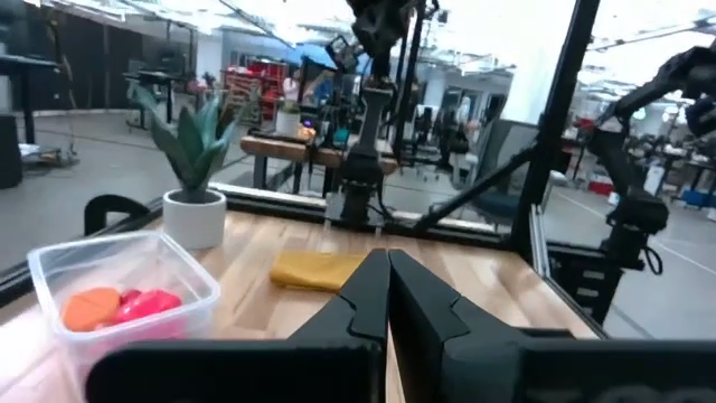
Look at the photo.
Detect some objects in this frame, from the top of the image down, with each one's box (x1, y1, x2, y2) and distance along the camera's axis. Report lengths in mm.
1. black desk: [0, 55, 58, 143]; 3470 mm
2. black desk: [123, 71, 180, 129]; 5235 mm
3. potted green plant: [132, 86, 237, 250]; 564 mm
4. potted green plant: [275, 100, 300, 137]; 2284 mm
5. office chair: [472, 120, 567, 231]; 3342 mm
6. wooden workbench: [241, 135, 398, 176]; 1877 mm
7. wooden workbench: [0, 212, 595, 403]; 315 mm
8. clear plastic container: [28, 232, 220, 395]; 418 mm
9. yellow cloth: [270, 251, 367, 292]; 536 mm
10. orange toy food: [62, 288, 121, 331]; 344 mm
11. red toy food: [112, 290, 182, 325]; 315 mm

